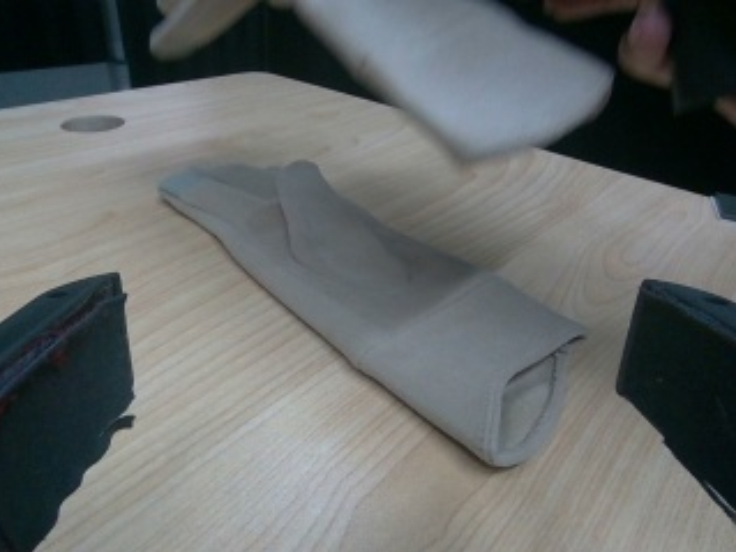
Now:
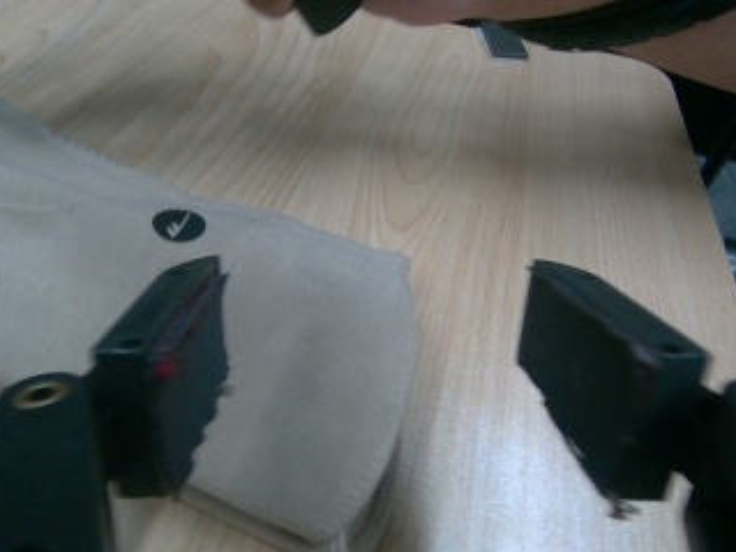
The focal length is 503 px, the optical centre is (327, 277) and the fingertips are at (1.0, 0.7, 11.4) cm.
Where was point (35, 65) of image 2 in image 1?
[345, 156]
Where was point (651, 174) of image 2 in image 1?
out of view
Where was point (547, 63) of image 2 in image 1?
out of view
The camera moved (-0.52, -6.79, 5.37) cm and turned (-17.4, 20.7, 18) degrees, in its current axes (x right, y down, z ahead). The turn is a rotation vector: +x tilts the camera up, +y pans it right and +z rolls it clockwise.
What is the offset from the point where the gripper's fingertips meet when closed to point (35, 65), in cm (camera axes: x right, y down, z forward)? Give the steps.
Same point in image 1: (345, 156)
Lens distortion: small
With the camera's turn undone = (345, 156) rotated by (17.4, -20.7, -18) degrees = (72, -7)
Parallax in y = -7 - 65 = -72 px
Pixels from centre = -7 - 277 = -284 px
Depth = (focal length * move down - pixels from centre * move ahead) / parallax = (503 * (-6.79) - (-284) * 5.37) / (-72) = (-3415.37 - (-1525.08)) / (-72) = -1890.29 / (-72) = 26.3 cm
Right of the camera ~ -15.5 cm
Down from the camera ~ -11.2 cm
Offset = (right, down, depth) - fingertips = (-15.5, -11.2, 26.3) - (1.0, 0.7, 11.4) = (-16.5, -11.9, 14.9) cm
Between the fingers? no
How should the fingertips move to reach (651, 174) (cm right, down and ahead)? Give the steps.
Same point in image 1: out of view, so can't triangulate
Depth ~ 22.5 cm
Right of the camera ~ 14.7 cm
Down from the camera ~ -4.7 cm
Offset = (right, down, depth) - fingertips = (14.7, -4.7, 22.5) - (1.0, 0.7, 11.4) = (13.7, -5.4, 11.1) cm
Between the fingers? no
